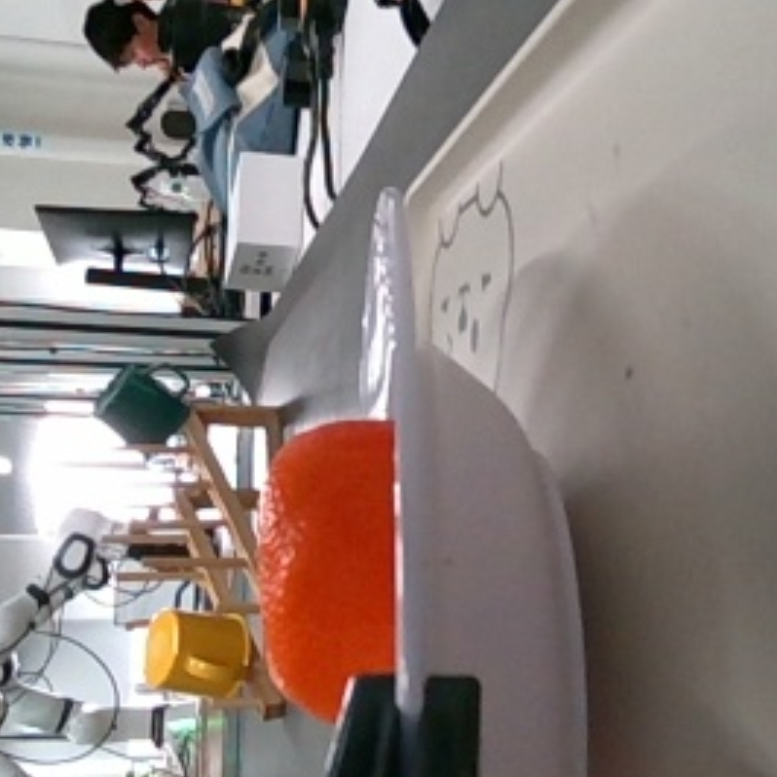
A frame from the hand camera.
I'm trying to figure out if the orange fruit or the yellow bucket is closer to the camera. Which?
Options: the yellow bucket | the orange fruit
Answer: the orange fruit
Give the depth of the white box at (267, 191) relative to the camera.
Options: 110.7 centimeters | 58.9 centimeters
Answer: 110.7 centimeters
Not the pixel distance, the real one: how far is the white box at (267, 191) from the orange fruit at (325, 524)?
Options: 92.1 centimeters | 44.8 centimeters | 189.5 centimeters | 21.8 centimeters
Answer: 92.1 centimeters
